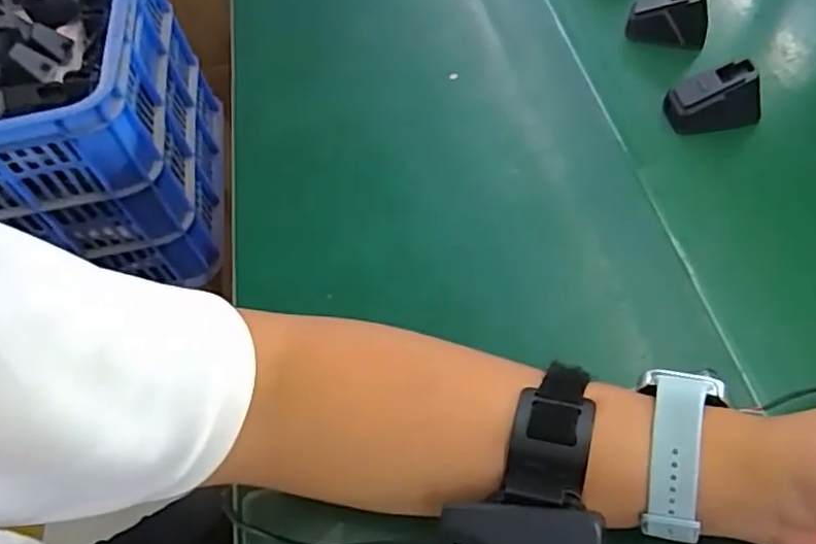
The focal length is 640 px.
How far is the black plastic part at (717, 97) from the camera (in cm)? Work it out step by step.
Edges: (662, 109), (760, 89)
Physical span ≈ 7.5 cm
Apparent span = sqrt((760 - 662)^2 + (109 - 89)^2) = 100 px
Distance from the camera = focal length * physical span / apparent span = 640 * 7.5 / 100 = 48.0 cm
